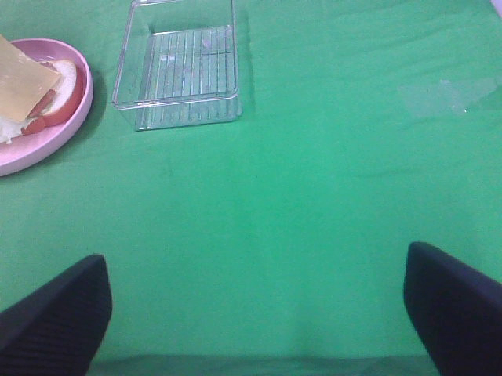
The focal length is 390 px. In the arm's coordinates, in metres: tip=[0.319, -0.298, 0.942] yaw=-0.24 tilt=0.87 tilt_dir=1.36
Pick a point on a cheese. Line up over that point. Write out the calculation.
Cheese: at (27, 80)
Going straight down, the gripper lands at: (253, 345)
Error right in the image ≈ -0.256 m
Error up in the image ≈ 0.280 m
Image right, in the arm's axes = (cos(yaw), sin(yaw)) = (cos(-0.24), sin(-0.24)) = (0.971, -0.238)
Image up, in the arm's axes = (-sin(yaw), cos(yaw)) = (0.238, 0.971)
Move = error right · image right + error up · image up = -0.256 · (0.971, -0.238) + 0.280 · (0.238, 0.971) = (-0.182, 0.333) m
New position = tip + move = (0.319, -0.298) + (-0.182, 0.333) = (0.137, 0.035) m
Length of the move = √((-0.182)² + 0.333²) = 0.379 m
Lined up before moving (within 0.02 m)? 0.379 ≥ 0.02, so no
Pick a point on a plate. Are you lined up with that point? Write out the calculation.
Plate: at (27, 150)
Going straight down, the gripper lands at: (253, 345)
Error right in the image ≈ -0.243 m
Error up in the image ≈ 0.198 m
Image right, in the arm's axes = (cos(yaw), sin(yaw)) = (cos(-0.24), sin(-0.24)) = (0.971, -0.238)
Image up, in the arm's axes = (-sin(yaw), cos(yaw)) = (0.238, 0.971)
Move = error right · image right + error up · image up = -0.243 · (0.971, -0.238) + 0.198 · (0.238, 0.971) = (-0.189, 0.250) m
New position = tip + move = (0.319, -0.298) + (-0.189, 0.250) = (0.130, -0.048) m
Length of the move = √((-0.189)² + 0.250²) = 0.313 m
Lined up (within 0.02 m)? 0.313 ≥ 0.02, so no
